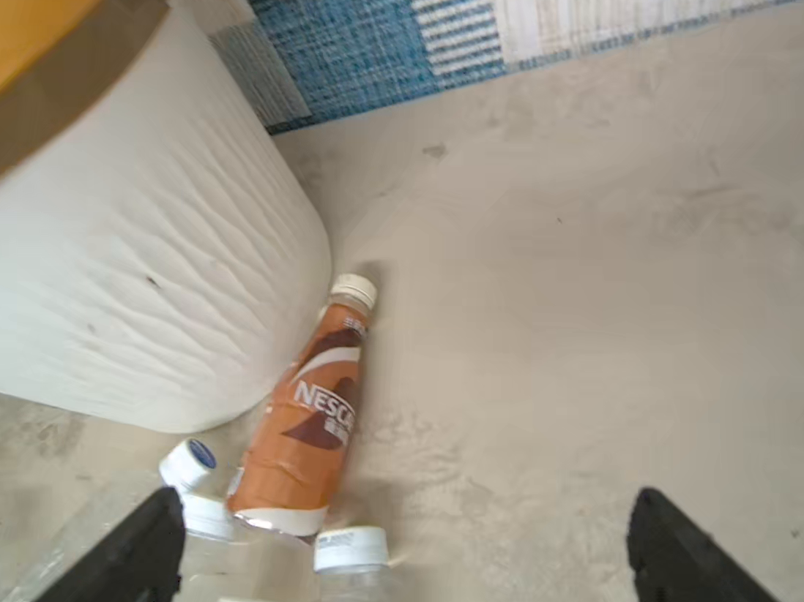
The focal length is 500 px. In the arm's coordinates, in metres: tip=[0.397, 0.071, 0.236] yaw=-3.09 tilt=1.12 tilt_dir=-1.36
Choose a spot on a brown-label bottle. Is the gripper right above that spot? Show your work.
Brown-label bottle: pixel (295, 456)
Where the gripper would land: (535, 593)
Gap right in the picture ≈ -0.118 m
Gap up in the picture ≈ 0.062 m
Picture right, in the arm's axes = (cos(yaw), sin(yaw)) = (cos(-3.09), sin(-3.09)) = (-0.999, -0.052)
Picture up, in the arm's axes = (-sin(yaw), cos(yaw)) = (0.052, -0.999)
Move = gap right × picture right + gap up × picture up = -0.118 × (-0.999, -0.052) + 0.062 × (0.052, -0.999) = (0.121, -0.056) m
Goal = tip + move = (0.397, 0.071) + (0.121, -0.056) = (0.518, 0.015) m
Length of the move = √(0.121² + (-0.056)²) = 0.133 m
Lined up (within 0.02 m)? 0.133 ≥ 0.02, so no
